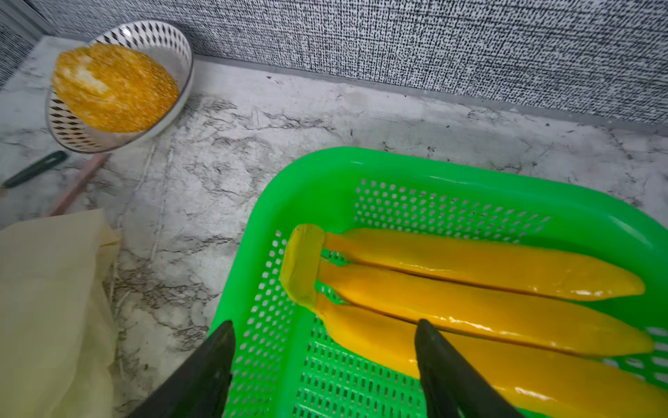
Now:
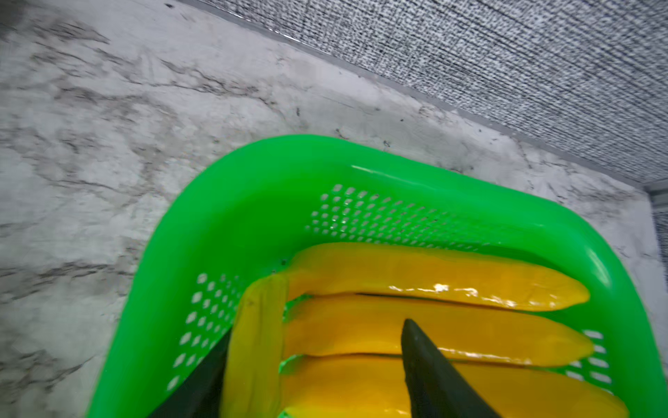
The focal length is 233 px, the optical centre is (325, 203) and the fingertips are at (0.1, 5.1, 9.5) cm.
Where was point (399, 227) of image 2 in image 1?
[428, 216]
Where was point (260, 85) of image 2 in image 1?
[324, 117]
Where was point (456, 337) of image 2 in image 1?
[478, 314]
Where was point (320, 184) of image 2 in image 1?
[351, 179]
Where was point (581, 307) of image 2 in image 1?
[646, 303]
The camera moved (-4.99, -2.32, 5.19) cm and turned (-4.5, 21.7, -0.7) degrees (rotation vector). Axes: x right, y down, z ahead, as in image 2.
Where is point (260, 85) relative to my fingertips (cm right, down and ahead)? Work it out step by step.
In image 1: (324, 117)
Lens distortion: small
With the camera's turn undone = (324, 117) rotated by (4.5, -21.7, 0.7) degrees = (231, 87)
Parallax in x = 231 − 260 = -29 px
Pixels from centre = 231 − 325 = -94 px
Depth = (focal length × move right − pixels from centre × move ahead) ÷ parallax = (233 × (-4.99) − (-94) × 5.19) ÷ (-29) = (-1162.67 − (-487.86)) ÷ (-29) = -674.81 ÷ (-29) = 23.3 cm
Right of the camera ≈ -6.5 cm
Down from the camera ≈ -10.9 cm
Offset = (right, down, depth) − fingertips = (-6.5, -10.9, 23.3) − (0.1, 5.1, 9.5) = (-6.6, -16.0, 13.8) cm
Would the fingertips close on that exact spot? no
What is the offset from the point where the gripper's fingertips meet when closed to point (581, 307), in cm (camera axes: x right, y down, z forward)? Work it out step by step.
In image 1: (646, 303)
Lens distortion: small
With the camera's turn undone = (646, 303) rotated by (4.5, -21.7, 0.7) degrees = (468, 258)
Parallax in x = 468 − 581 = -113 px
Pixels from centre = 468 − 325 = 143 px
Depth = (focal length × move right − pixels from centre × move ahead) ÷ parallax = (233 × (-4.99) − 143 × 5.19) ÷ (-113) = (-1162.67 − 742.17) ÷ (-113) = -1904.84 ÷ (-113) = 16.9 cm
Right of the camera ≈ 18.6 cm
Down from the camera ≈ 7.0 cm
Offset = (right, down, depth) − fingertips = (18.6, 7.0, 16.9) − (0.1, 5.1, 9.5) = (18.5, 1.9, 7.4) cm
Would the fingertips close on that exact spot? no
